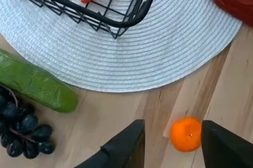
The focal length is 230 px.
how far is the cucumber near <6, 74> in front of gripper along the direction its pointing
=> 147mm
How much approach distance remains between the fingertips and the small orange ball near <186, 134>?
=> 146mm
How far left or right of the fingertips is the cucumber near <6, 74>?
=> left: 175mm
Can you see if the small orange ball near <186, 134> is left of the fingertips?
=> no
